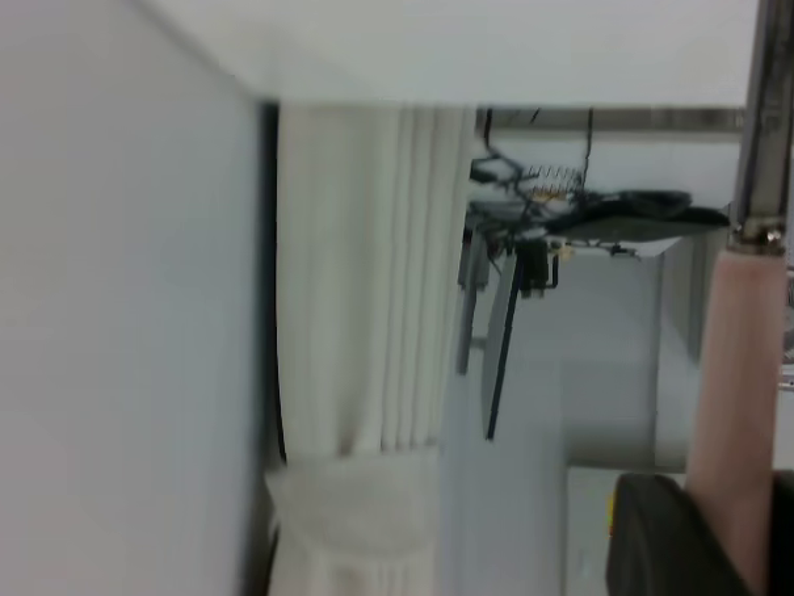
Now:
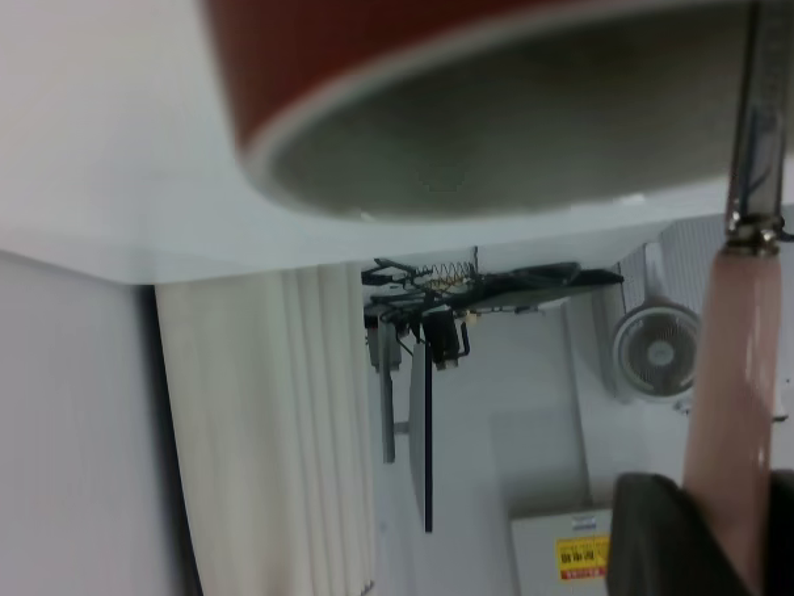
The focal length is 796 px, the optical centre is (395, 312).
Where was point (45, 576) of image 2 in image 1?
[150, 331]
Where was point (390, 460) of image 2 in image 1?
[462, 371]
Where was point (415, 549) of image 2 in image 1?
[468, 476]
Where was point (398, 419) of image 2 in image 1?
[476, 334]
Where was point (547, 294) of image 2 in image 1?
[651, 228]
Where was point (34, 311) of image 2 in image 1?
[172, 87]
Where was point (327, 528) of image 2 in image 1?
[403, 369]
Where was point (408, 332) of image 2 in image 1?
[501, 252]
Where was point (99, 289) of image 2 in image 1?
[228, 93]
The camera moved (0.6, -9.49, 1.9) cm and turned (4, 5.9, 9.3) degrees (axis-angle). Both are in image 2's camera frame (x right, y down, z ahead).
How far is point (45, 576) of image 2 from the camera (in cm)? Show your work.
Same point in image 1: (150, 331)
Lens distortion: small
Without the rotation = (150, 331) rotated by (-4, -5.9, -9.3) degrees = (67, 436)
Shift in y = 436 − 576 = -140 px
Pixels from centre = 436 − 312 = 124 px
Depth = (focal length × move down − pixels from centre × move ahead) ÷ shift = (796 × (-9.49) − 124 × 1.9) ÷ (-140) = (-7554.04 − 235.6) ÷ (-140) = -7789.64 ÷ (-140) = 55.6 cm
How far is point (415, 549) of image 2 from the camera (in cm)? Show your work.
Same point in image 1: (468, 476)
Lens distortion: small
Without the rotation = (468, 476) rotated by (-4, -5.9, -9.3) degrees = (417, 526)
Shift in y = 526 − 549 = -23 px
Pixels from centre = 526 − 312 = 214 px
Depth = (focal length × move down − pixels from centre × move ahead) ÷ shift = (796 × (-9.49) − 214 × 1.9) ÷ (-23) = (-7554.04 − 406.6) ÷ (-23) = -7960.64 ÷ (-23) = 346.1 cm
